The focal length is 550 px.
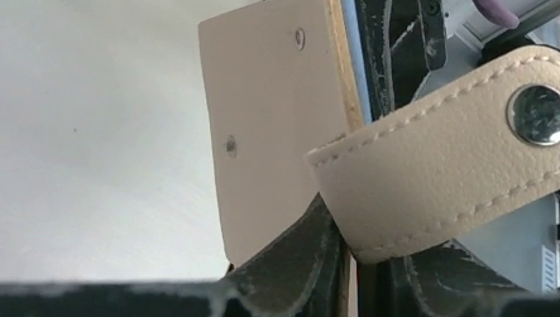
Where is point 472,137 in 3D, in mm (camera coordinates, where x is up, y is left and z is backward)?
(3, -30, -81)

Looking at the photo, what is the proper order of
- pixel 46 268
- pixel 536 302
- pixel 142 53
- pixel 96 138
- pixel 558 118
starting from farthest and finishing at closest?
pixel 142 53
pixel 96 138
pixel 46 268
pixel 558 118
pixel 536 302

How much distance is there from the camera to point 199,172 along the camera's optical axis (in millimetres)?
536

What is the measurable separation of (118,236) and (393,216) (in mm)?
418

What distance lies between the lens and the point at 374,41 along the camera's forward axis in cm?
17.0

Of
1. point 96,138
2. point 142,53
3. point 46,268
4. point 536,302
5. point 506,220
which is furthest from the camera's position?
point 506,220

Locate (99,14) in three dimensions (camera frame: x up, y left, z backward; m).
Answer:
(0.136, 0.166, -0.533)

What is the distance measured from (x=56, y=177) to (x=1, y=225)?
0.05 m

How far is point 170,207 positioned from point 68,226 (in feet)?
0.27

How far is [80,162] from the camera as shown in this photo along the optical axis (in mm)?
480

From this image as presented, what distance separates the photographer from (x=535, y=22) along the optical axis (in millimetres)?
852

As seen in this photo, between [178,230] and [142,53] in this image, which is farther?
[142,53]

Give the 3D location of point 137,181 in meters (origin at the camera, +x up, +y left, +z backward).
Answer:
(-0.018, 0.120, -0.501)

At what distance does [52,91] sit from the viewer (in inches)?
19.15

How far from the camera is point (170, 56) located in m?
0.56

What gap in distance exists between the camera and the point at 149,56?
1.797 ft

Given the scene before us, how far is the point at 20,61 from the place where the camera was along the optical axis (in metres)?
0.48

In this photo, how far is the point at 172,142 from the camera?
53.1 cm

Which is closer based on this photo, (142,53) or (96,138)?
(96,138)

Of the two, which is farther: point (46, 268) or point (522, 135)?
point (46, 268)

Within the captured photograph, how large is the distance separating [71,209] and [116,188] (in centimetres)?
3.9

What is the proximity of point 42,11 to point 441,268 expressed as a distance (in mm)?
504

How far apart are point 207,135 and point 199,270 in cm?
13.0
